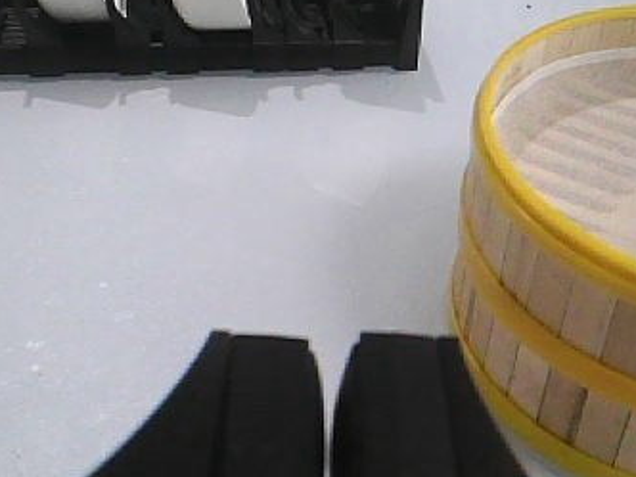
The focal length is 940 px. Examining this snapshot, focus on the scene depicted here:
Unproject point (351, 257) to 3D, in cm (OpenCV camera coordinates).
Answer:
(1.9, 1.1, 52.5)

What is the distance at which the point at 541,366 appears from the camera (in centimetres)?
39.9

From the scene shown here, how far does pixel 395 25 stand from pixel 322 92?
0.242ft

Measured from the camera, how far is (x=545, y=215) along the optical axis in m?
0.357

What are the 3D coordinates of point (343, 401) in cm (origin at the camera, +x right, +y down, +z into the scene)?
(0.3, 1.8, 10.4)

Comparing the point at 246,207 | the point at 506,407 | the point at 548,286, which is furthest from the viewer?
the point at 246,207

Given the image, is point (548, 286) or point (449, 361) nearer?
point (449, 361)

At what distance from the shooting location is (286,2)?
0.700 m

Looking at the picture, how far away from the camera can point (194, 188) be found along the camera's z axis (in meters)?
0.570

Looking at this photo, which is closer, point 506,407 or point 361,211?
point 506,407

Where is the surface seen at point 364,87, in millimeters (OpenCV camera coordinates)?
(34, -109, 668)

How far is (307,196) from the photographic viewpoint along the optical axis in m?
0.567

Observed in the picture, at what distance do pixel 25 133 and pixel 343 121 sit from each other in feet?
0.682

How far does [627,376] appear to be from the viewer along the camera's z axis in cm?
36.5

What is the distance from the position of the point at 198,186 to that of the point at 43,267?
10.8cm

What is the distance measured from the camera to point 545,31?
0.447 meters

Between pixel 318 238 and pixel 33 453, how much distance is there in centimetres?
19.6

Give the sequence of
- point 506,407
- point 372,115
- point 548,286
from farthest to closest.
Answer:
1. point 372,115
2. point 506,407
3. point 548,286

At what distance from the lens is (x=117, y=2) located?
67.1 centimetres

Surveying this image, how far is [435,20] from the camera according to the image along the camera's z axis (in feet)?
2.458

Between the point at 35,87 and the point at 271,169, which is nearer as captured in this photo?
the point at 271,169

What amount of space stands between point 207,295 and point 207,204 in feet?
0.265

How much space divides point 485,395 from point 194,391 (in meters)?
0.363
